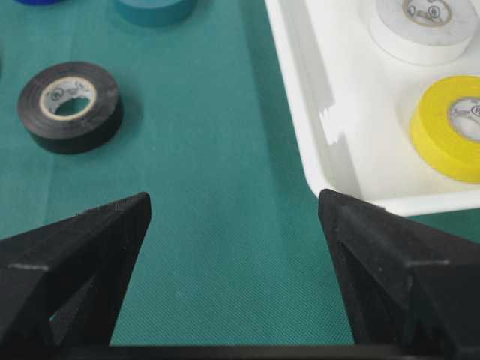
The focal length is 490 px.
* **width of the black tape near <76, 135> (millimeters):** 64
